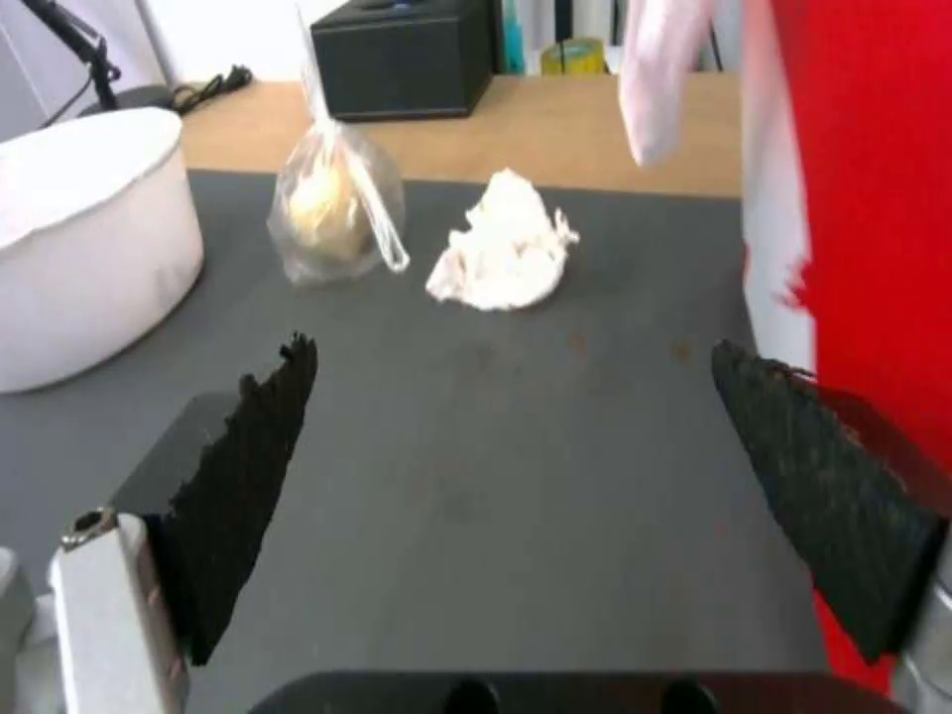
| distance camera to the white tissue (centimeters) | 36 |
